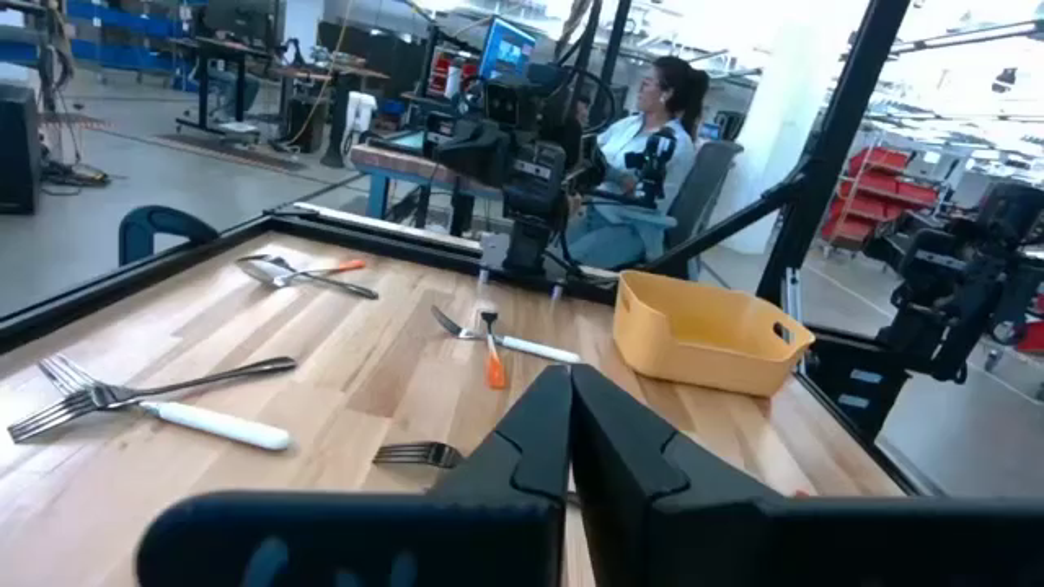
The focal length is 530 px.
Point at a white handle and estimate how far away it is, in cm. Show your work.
Location: (216, 423)
Edge pixels: (143, 402), (289, 443)
Apparent span = sqrt((289 - 143)^2 + (443 - 402)^2) = 152 px
True span: about 10.3 cm
Depth = focal length * true span / apparent span = 530 * 10.3 / 152 = 35.9 cm
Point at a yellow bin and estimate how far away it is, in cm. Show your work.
Location: (723, 351)
Edge pixels: (616, 318), (802, 353)
Apparent span = sqrt((802 - 616)^2 + (353 - 318)^2) = 189 px
True span: about 19.9 cm
Depth = focal length * true span / apparent span = 530 * 19.9 / 189 = 55.8 cm
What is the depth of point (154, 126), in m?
4.91
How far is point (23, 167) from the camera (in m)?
2.73
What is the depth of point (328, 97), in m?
4.86
